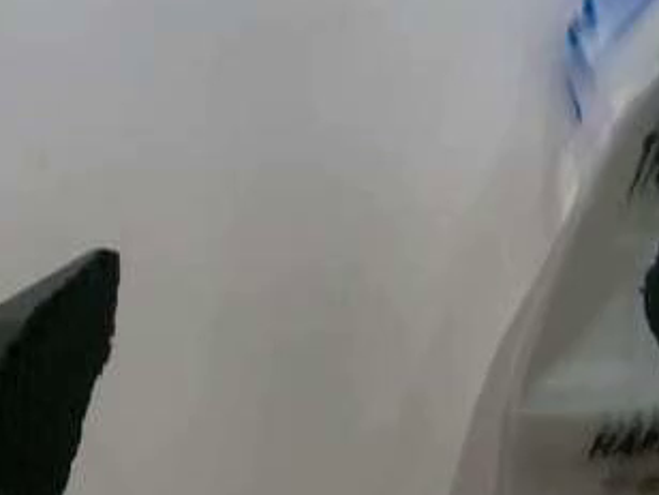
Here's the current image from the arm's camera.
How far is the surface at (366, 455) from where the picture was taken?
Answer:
48.4 centimeters
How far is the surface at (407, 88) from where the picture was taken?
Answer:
44.0 centimeters
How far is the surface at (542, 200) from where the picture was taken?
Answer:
45.2 centimeters
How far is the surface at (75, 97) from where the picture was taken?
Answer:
44.0 centimeters
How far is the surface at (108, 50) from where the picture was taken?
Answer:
43.5 centimeters
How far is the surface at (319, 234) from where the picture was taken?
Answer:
45.6 centimeters
